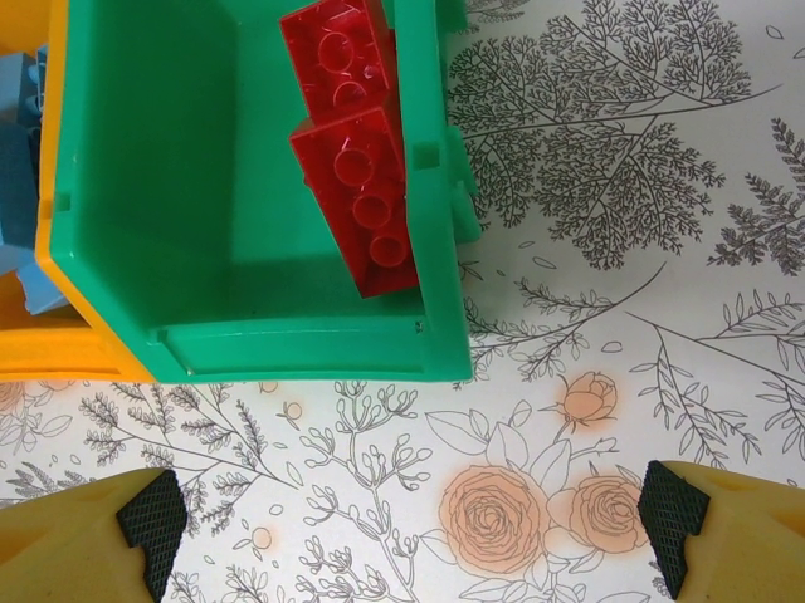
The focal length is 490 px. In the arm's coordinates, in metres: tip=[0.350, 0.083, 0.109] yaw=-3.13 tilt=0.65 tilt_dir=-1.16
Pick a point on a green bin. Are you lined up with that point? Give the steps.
Green bin: pixel (302, 352)
Going straight down, the gripper lands at: (483, 433)
Gap right in the image ≈ -0.053 m
Gap up in the image ≈ 0.030 m
Image right, in the arm's axes = (cos(yaw), sin(yaw)) = (cos(-3.13), sin(-3.13)) = (-1.000, -0.012)
Image up, in the arm's axes = (-sin(yaw), cos(yaw)) = (0.012, -1.000)
Move = gap right × image right + gap up × image up = -0.053 × (-1.000, -0.012) + 0.030 × (0.012, -1.000) = (0.053, -0.029) m
Goal = tip + move = (0.350, 0.083) + (0.053, -0.029) = (0.403, 0.054) m
Length of the move = √(0.053² + (-0.029)²) = 0.060 m
Lined up (within 0.02 m)? 0.060 ≥ 0.02, so no
